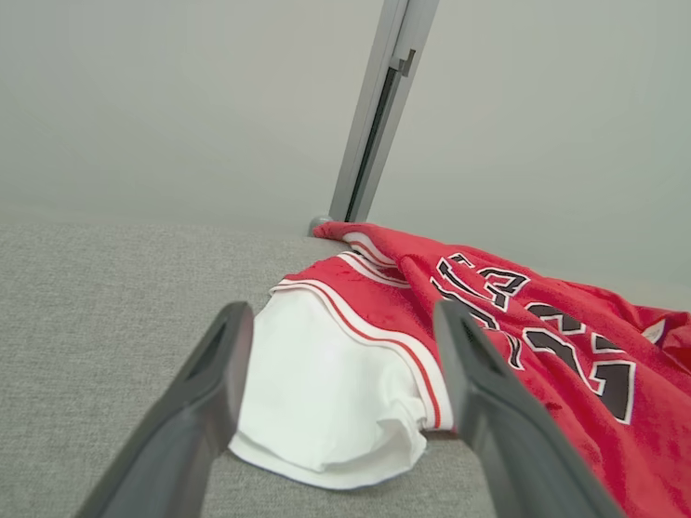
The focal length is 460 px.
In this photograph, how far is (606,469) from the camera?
223 mm

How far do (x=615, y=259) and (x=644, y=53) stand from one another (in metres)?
0.395

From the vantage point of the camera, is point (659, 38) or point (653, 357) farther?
point (659, 38)

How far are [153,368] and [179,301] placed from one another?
0.191 feet

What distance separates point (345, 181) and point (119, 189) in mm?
328

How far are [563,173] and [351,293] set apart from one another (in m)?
0.618

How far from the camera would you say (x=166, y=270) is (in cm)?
30.4

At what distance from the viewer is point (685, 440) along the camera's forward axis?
0.796ft

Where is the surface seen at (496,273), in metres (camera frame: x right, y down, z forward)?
(0.126, 0.013, 0.379)

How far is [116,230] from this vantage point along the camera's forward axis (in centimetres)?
33.9

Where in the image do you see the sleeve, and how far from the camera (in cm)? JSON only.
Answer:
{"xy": [325, 391], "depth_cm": 22.6}

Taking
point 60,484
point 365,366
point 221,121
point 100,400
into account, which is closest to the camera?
point 60,484

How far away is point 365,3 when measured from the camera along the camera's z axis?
588mm

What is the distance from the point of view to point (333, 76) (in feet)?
2.065

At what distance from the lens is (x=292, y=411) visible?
210mm

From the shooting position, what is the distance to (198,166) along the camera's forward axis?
66.1 cm

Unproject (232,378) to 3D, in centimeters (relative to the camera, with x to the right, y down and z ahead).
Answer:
(-2.1, 2.3, 8.7)

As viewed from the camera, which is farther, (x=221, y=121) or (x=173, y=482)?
(x=221, y=121)
